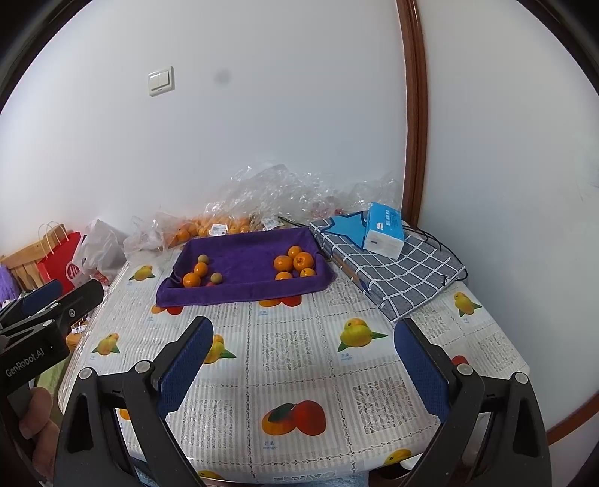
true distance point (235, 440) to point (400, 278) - 41.3 cm.
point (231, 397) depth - 27.0 cm.
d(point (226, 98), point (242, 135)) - 13.2 cm.
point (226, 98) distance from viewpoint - 53.9 cm.
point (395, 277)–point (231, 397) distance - 37.4 cm.
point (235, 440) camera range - 21.5 cm.
